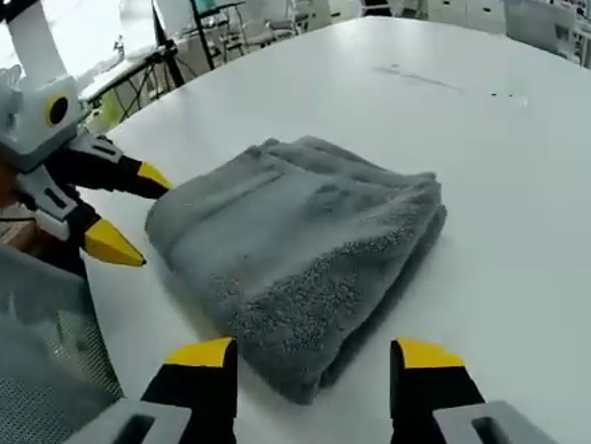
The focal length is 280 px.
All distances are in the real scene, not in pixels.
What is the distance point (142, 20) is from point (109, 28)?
3809 millimetres

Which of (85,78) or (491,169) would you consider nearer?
(491,169)

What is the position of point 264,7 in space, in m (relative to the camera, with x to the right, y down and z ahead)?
(-0.403, -2.600, 2.708)

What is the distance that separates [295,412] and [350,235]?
114 mm

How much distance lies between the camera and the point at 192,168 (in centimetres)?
35.1

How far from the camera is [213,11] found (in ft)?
4.735

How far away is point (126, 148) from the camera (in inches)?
18.84

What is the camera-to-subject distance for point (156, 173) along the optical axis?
23.9cm

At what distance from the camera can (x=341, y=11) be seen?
2945mm

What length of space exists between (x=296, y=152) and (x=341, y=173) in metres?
0.051

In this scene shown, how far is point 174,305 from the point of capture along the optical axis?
21.6 centimetres

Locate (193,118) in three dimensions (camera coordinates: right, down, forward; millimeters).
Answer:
(-187, -188, 471)

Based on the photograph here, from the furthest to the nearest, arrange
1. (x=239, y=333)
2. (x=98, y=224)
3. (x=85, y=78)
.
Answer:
(x=85, y=78) > (x=98, y=224) > (x=239, y=333)

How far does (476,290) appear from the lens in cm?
16.7

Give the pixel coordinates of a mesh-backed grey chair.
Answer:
[24,360]

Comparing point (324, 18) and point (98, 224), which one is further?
point (324, 18)

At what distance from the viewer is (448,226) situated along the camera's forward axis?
0.208 m

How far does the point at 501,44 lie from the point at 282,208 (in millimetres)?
846
